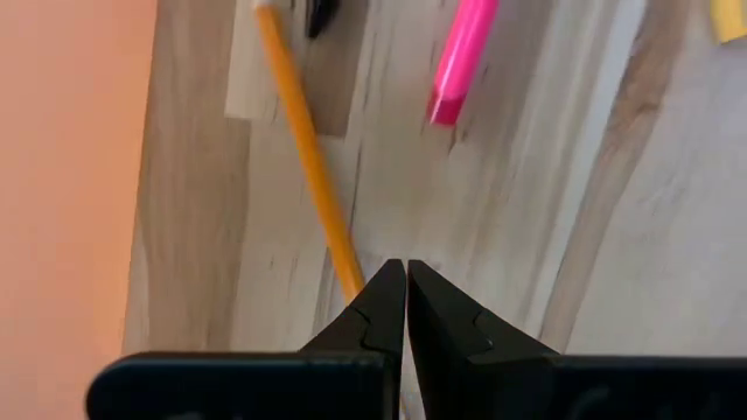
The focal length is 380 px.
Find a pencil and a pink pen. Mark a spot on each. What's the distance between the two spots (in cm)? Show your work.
Pencil: pixel (278, 56), depth ≈ 12.7 cm
Pink pen: pixel (449, 100), depth ≈ 12.5 cm
Offset in the image plane ≈ 6.0 cm
Depth offset = 12.7 − 12.5 = 0.2 cm
Total distance = √(offset in the image plane² + depth offset²) = √(6.0² + 0.2²) = 6.0 cm
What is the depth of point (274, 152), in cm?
13.8
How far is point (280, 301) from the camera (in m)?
0.15
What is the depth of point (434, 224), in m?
0.14
